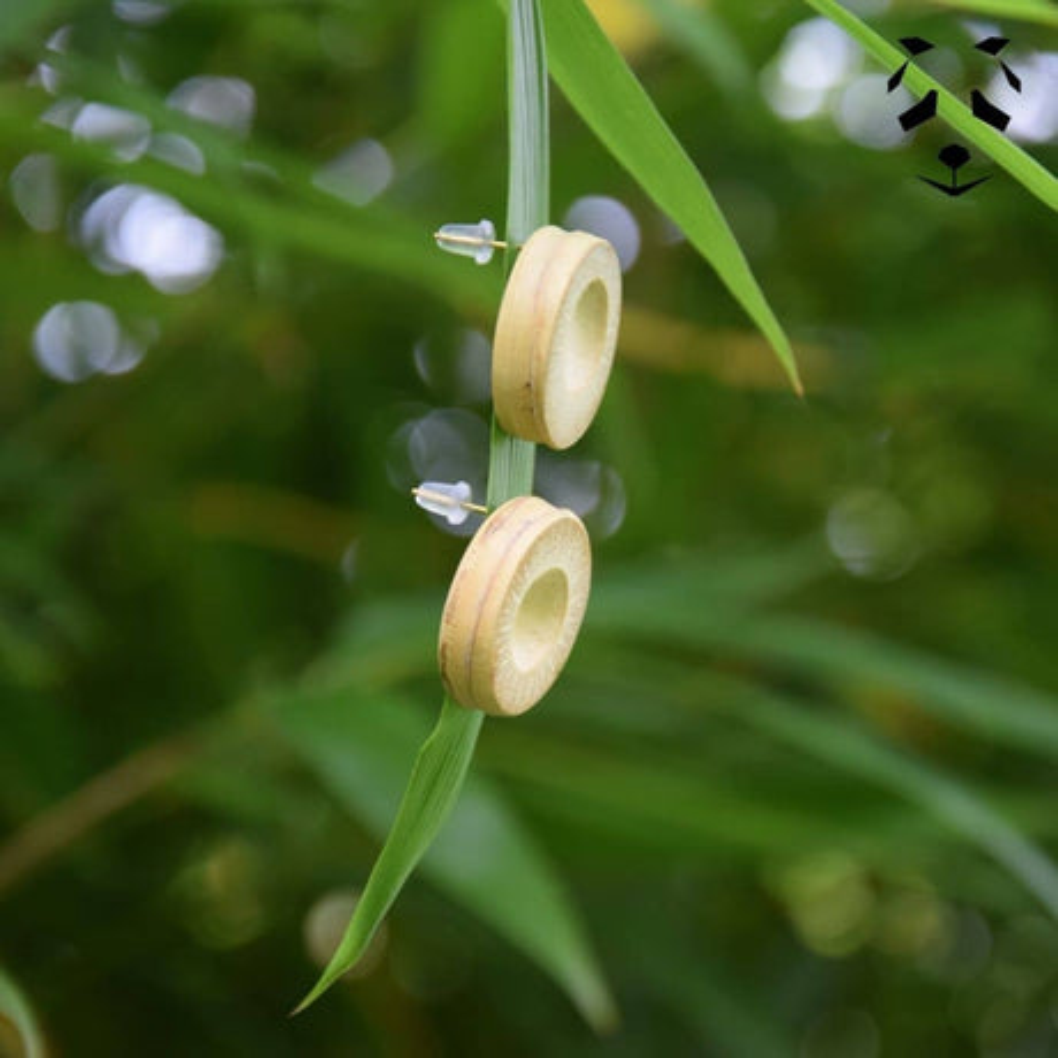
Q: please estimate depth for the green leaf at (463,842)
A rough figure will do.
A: 31 centimetres
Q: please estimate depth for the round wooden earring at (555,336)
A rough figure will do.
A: 16 centimetres
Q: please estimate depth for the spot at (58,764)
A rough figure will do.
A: 40 centimetres
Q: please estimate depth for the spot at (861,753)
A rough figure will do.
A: 34 centimetres
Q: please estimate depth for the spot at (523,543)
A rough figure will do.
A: 16 centimetres
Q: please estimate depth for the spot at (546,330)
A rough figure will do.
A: 16 centimetres
